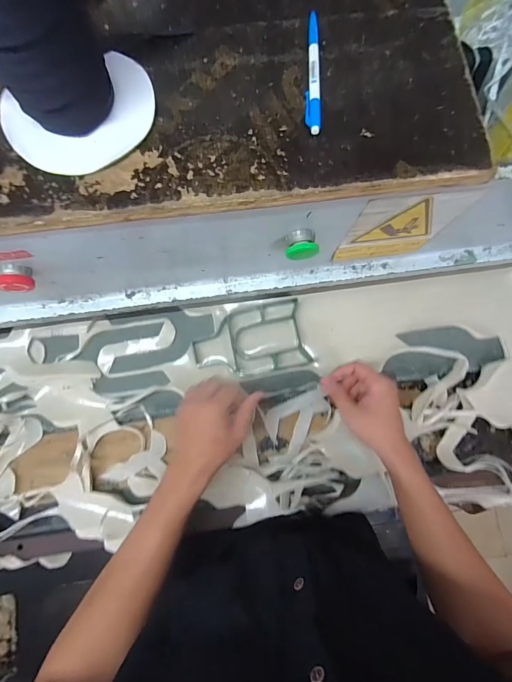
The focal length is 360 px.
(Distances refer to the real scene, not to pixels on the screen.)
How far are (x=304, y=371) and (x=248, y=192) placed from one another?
1.110 feet

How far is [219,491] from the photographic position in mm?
535

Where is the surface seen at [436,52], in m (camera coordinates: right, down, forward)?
(0.177, -0.284, 0.352)

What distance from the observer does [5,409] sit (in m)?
0.57

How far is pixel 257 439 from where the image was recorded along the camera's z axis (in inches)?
22.74

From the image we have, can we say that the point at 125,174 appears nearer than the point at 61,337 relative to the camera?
Yes

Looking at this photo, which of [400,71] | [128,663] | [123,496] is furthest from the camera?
[123,496]

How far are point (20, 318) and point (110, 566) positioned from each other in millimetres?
358

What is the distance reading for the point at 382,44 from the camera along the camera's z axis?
35.2 centimetres

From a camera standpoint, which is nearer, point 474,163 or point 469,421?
point 474,163

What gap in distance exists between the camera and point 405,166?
1.060ft

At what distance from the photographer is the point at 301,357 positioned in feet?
1.93

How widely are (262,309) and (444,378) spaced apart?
0.32 m

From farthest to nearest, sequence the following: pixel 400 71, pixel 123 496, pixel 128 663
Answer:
pixel 123 496
pixel 400 71
pixel 128 663

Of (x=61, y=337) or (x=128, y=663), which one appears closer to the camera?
(x=128, y=663)

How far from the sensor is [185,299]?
52.3 centimetres

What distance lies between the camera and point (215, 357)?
22.94 inches

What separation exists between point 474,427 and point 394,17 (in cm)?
56.2

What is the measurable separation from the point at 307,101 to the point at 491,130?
23.5cm

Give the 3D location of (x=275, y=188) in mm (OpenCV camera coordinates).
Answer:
(17, -135, 317)

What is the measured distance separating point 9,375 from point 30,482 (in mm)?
173

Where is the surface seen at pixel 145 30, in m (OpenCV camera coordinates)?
(-0.110, -0.308, 0.354)

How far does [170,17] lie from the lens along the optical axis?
14.09 inches
